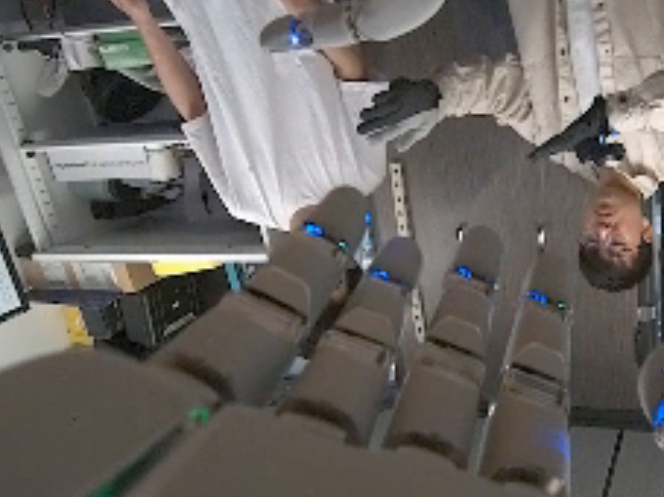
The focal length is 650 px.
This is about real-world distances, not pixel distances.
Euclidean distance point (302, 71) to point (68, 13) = 2.7ft
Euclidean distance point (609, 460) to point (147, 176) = 5.3ft
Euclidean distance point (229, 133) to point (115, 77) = 2.3ft
